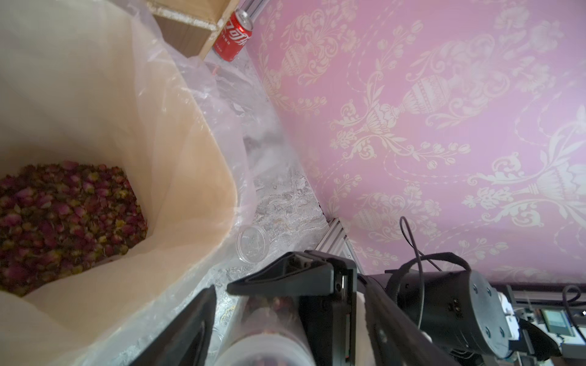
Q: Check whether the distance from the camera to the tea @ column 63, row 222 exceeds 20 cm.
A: Yes.
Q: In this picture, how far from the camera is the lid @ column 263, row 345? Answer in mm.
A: 91 mm.
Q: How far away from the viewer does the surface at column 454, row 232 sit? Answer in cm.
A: 58.3 cm.
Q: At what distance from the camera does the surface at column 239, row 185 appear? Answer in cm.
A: 19.1 cm.
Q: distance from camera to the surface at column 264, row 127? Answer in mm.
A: 633 mm.
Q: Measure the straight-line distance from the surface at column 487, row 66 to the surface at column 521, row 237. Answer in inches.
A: 15.5 in.
